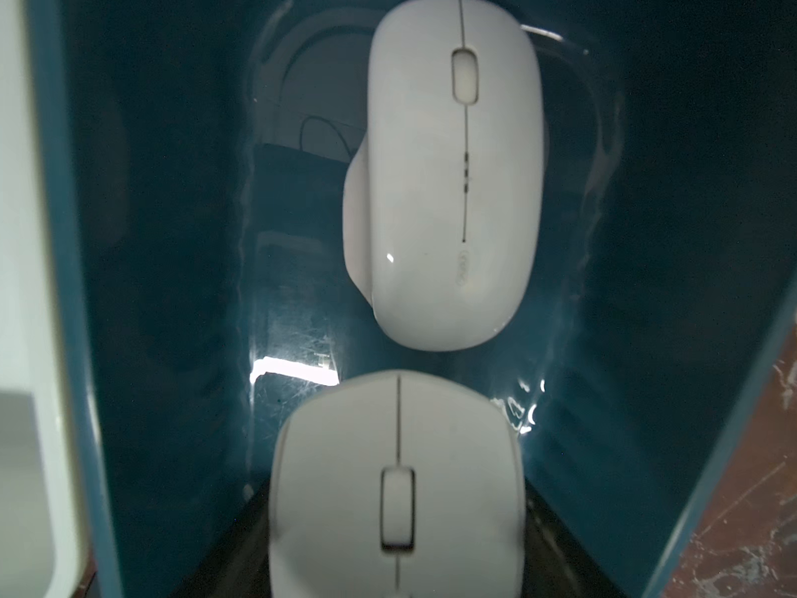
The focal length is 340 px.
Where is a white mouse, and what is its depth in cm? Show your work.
Pixel: (396, 491)
Edge pixels: (270, 484), (523, 484)
Size in the image = 523 - 270 = 253 px
Physical size ≈ 5.5 cm
Distance = focal length × physical size / size in the image = 340 × 5.5 / 253 = 7.4 cm
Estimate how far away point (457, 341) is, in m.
0.130
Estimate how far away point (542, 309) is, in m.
0.146
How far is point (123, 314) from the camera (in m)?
0.083
